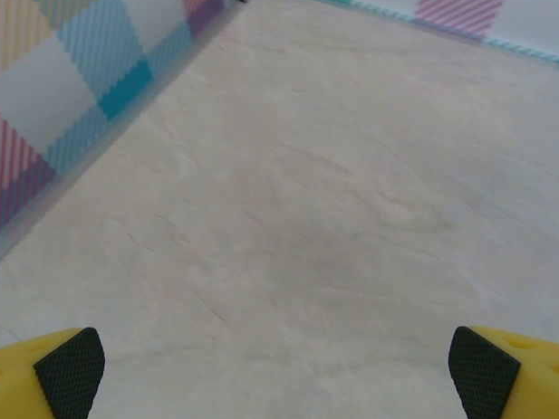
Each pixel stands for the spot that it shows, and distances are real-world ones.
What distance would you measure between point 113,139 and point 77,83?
7.4 centimetres

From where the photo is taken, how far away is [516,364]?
70 millimetres

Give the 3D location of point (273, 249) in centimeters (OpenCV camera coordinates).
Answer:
(-0.5, 3.3, 29.6)

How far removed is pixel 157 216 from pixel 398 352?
0.737ft

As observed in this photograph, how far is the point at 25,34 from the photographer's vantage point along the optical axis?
12.02 inches

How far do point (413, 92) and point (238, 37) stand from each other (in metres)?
0.217

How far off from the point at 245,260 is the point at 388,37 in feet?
1.051

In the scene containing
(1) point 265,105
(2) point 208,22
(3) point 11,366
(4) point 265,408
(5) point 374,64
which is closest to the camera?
(3) point 11,366

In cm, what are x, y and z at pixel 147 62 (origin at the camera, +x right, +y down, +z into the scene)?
(-16.6, -18.5, 44.3)

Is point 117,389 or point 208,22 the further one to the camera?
point 208,22

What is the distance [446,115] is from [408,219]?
13.2 cm

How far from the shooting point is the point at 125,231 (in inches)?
12.12

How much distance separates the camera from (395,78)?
1.280ft

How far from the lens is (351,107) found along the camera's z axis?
1.217 ft

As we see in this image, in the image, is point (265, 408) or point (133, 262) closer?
point (265, 408)

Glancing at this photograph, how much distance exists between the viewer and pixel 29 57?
315mm

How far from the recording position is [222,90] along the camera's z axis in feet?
1.277

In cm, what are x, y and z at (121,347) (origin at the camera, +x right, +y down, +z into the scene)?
(-11.8, 10.4, 26.0)

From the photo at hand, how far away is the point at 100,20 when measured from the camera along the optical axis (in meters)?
0.362

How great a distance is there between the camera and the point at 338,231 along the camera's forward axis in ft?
0.991

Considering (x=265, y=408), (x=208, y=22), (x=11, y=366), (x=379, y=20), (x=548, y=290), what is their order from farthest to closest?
(x=208, y=22) > (x=379, y=20) > (x=548, y=290) > (x=265, y=408) > (x=11, y=366)

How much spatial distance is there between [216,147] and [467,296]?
0.255m

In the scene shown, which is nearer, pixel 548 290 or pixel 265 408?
pixel 265 408
